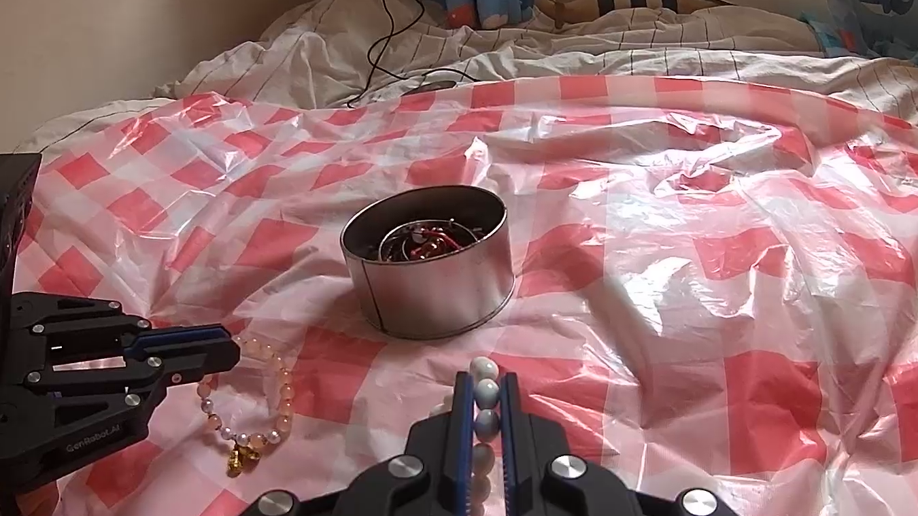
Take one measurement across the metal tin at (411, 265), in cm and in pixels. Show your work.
Physical size ≈ 8.9 cm
Opposite edges: (350, 273), (510, 253)
Size in the image = √((510 − 350)² + (273 − 253)²) = 161 px
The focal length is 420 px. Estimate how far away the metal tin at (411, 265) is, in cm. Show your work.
Distance from the camera = focal length × physical size / size in the image = 420 × 8.9 / 161 = 23.2 cm
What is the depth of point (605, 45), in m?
0.64
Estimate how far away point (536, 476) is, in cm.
7.5
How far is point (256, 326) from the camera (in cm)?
23.8
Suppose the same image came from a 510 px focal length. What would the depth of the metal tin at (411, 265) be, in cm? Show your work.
Distance from the camera = focal length × physical size / size in the image = 510 × 8.9 / 161 = 28.2 cm
